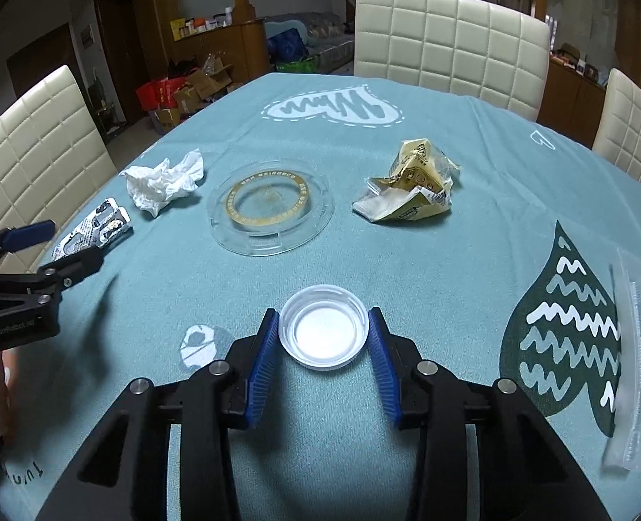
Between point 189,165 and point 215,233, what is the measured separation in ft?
0.26

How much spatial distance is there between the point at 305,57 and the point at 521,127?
2.55 metres

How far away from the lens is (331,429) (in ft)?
0.33

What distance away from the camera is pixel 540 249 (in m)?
0.15

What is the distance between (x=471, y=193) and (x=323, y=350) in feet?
0.54

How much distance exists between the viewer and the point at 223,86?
69.35 inches

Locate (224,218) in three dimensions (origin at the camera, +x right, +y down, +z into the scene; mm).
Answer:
(-67, -29, 181)

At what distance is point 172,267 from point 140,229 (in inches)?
2.45

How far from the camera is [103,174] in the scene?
0.46 metres

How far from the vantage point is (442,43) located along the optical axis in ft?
1.17

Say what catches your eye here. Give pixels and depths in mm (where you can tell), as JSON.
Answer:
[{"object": "gold ring", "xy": [271, 206]}, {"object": "clear plastic strip", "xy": [629, 367]}, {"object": "crumpled yellow wrapper", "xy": [415, 184], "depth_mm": 154}, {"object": "white bottle cap", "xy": [323, 332], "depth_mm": 124}, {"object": "blister pack", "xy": [96, 232], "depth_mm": 156}]

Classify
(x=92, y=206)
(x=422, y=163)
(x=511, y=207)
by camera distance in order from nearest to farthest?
(x=422, y=163) < (x=511, y=207) < (x=92, y=206)

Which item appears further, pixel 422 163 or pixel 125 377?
pixel 422 163

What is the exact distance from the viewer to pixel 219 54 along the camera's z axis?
163.2 centimetres

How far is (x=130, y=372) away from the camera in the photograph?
11.5cm

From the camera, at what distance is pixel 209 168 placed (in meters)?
0.22

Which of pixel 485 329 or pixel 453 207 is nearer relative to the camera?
pixel 485 329

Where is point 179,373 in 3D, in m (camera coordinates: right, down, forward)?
(-0.071, 0.057, 0.116)
